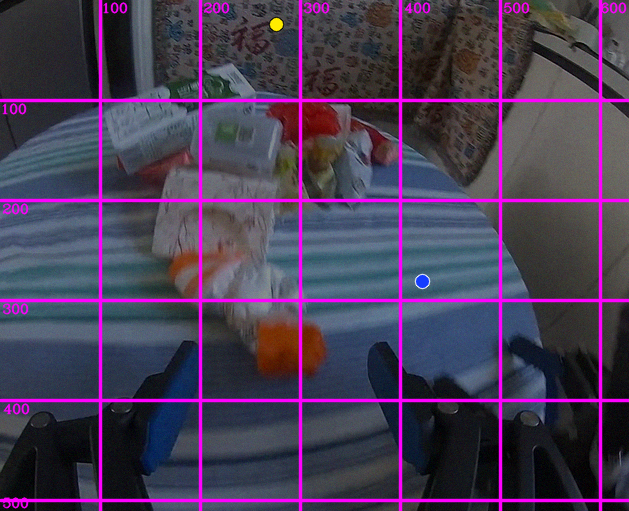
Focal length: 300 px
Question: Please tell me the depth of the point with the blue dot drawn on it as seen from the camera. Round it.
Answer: 26 centimeters

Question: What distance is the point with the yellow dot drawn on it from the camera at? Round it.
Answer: 69 centimeters

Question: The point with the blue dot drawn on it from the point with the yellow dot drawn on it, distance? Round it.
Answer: 85 centimeters

